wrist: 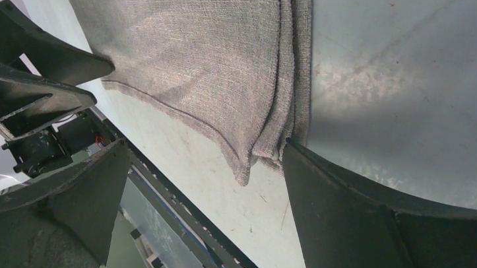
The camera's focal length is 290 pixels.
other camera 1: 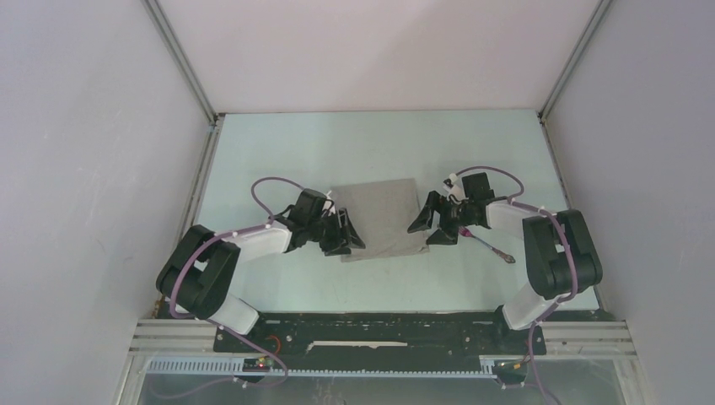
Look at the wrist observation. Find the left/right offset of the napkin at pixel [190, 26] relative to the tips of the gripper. left by 0.9 cm
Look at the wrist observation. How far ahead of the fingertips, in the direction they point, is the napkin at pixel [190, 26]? 6.6 cm
